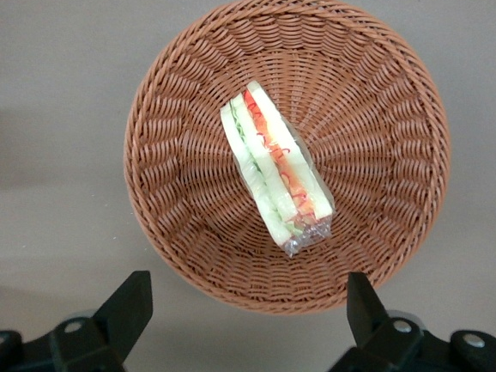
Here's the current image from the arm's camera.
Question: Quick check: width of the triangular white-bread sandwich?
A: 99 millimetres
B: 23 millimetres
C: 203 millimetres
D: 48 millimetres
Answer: D

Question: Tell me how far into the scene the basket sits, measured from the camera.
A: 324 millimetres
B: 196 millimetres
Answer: A

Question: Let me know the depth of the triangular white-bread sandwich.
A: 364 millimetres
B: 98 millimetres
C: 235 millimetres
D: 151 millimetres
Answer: C

